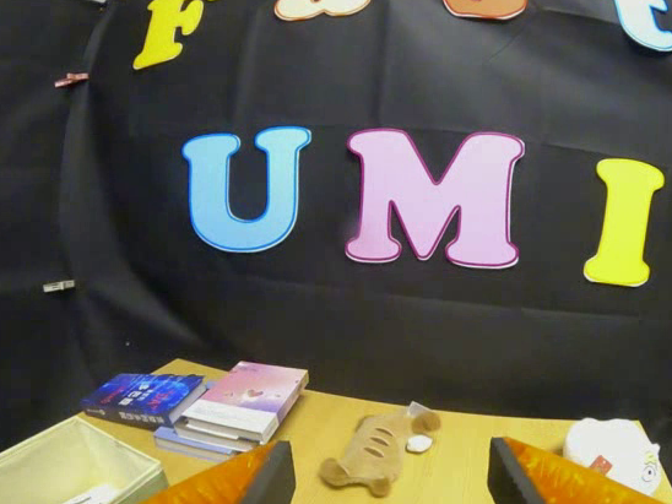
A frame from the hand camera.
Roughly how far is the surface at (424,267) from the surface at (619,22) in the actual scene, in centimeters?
80.2

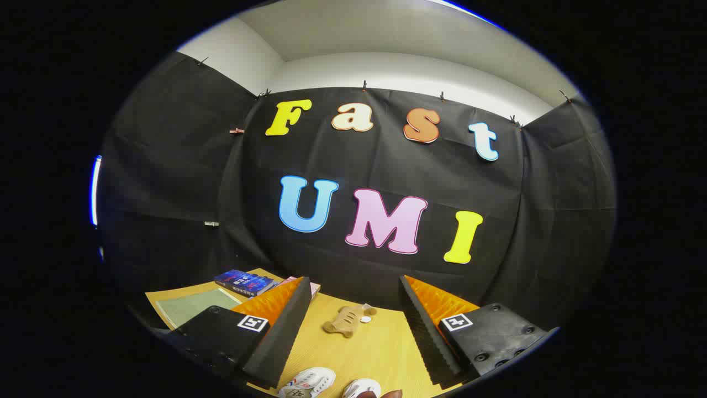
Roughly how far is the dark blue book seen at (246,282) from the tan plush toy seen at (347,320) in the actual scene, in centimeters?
48.0

